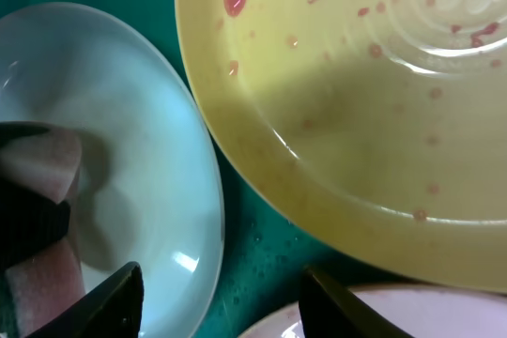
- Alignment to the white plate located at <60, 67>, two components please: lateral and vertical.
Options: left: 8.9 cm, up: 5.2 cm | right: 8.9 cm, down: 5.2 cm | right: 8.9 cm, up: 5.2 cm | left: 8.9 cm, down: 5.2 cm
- left: 8.9 cm, up: 5.2 cm
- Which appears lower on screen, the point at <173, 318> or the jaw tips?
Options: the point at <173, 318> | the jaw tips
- the point at <173, 318>
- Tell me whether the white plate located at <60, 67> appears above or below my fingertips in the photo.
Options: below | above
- above
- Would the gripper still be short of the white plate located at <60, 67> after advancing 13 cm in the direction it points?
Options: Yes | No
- No
